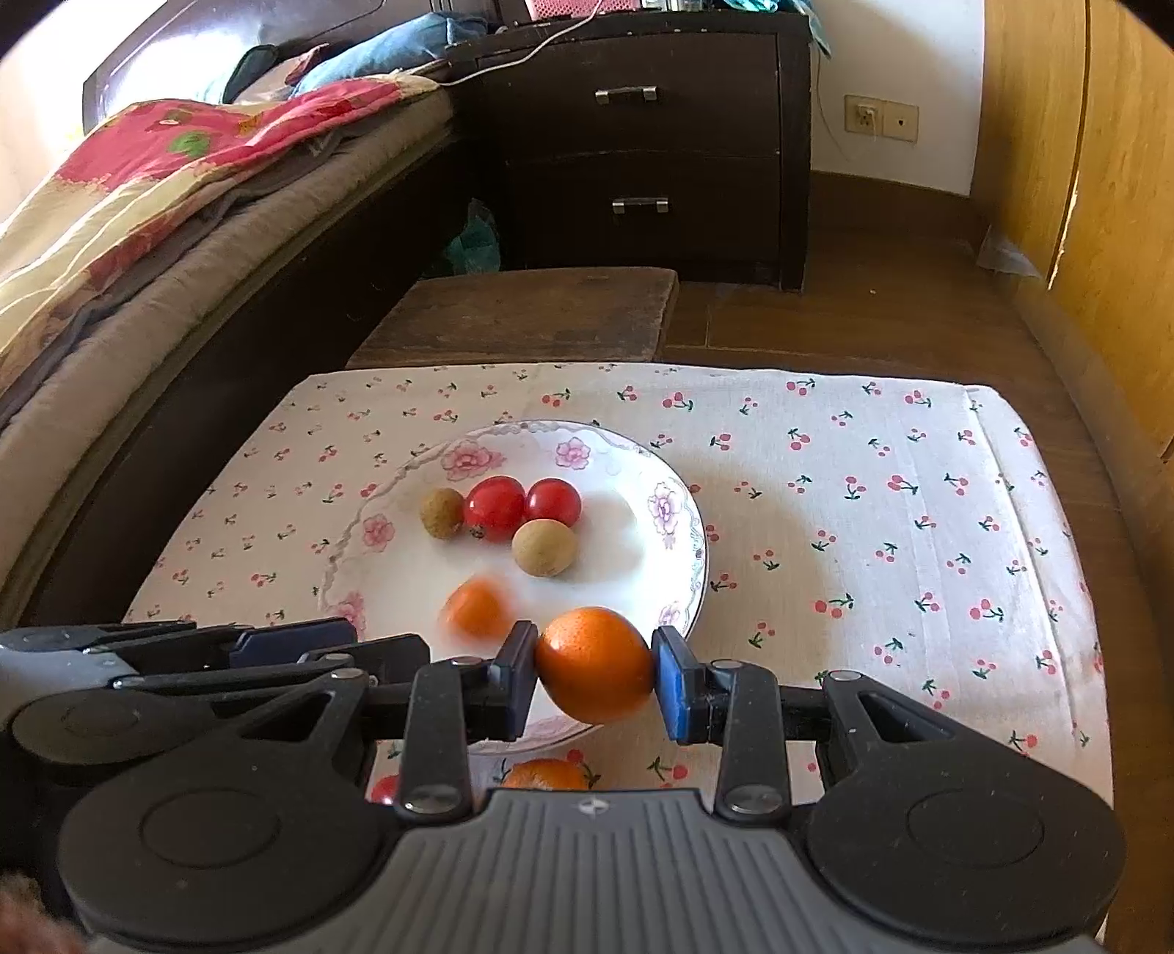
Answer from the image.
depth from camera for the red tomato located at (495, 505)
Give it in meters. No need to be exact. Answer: 0.27 meters
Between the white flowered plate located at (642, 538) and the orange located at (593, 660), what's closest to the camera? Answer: the orange
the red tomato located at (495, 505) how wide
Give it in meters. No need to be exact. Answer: 0.03 meters
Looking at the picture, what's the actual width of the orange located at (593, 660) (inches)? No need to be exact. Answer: 1 inch
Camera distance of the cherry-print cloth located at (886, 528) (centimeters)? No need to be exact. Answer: 26 centimeters
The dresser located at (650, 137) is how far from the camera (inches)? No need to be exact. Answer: 28 inches
